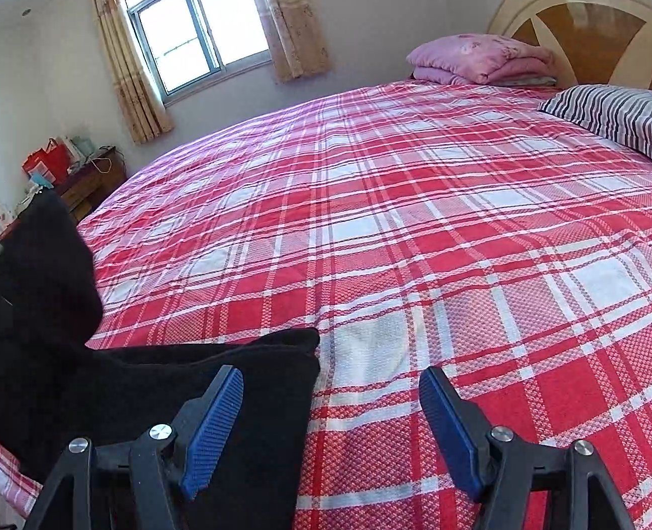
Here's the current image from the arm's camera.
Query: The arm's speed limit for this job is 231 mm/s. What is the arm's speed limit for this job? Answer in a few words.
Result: 231 mm/s
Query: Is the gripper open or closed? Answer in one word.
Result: Open
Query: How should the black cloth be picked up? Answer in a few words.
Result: Pinch a raised fold or edge
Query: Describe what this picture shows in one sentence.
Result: Two gripper fingers with blue pads reach over a bed with a red and white plaid cover, with a black cloth item at the left and a curtained window behind.
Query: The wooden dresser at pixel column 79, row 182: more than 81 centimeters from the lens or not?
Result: yep
